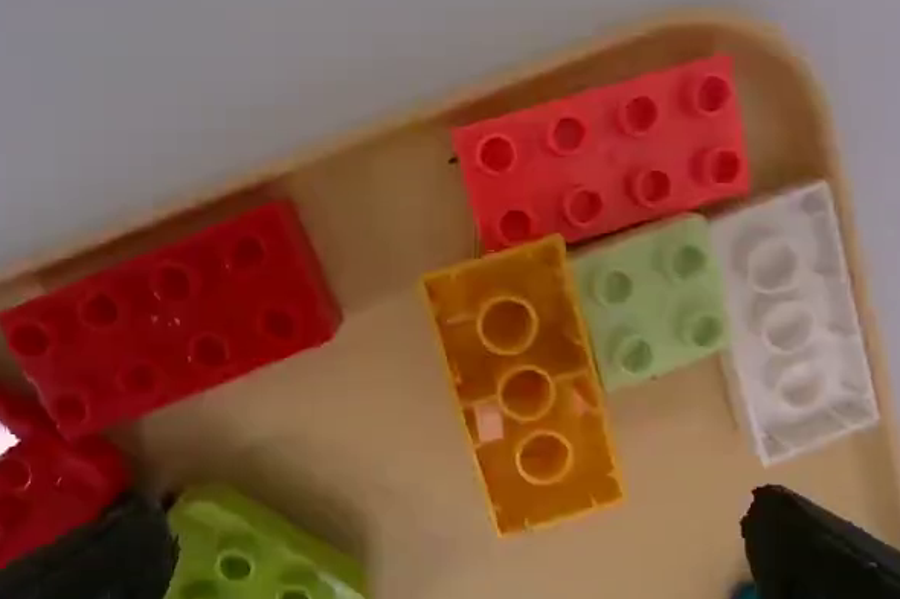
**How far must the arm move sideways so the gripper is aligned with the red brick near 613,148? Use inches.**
Right: 1.4 inches.

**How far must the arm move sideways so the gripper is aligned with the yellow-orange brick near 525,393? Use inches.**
Right: 0.6 inches.

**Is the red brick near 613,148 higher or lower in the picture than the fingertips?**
Higher.

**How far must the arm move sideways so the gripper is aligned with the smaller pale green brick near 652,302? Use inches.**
Right: 1.7 inches.

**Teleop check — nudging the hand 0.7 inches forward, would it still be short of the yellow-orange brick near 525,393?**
Yes.

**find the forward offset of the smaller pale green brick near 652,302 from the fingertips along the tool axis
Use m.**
0.051 metres.

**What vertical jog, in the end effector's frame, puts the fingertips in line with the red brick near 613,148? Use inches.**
Up: 1.8 inches.

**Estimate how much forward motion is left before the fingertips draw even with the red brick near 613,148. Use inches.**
2.6 inches.

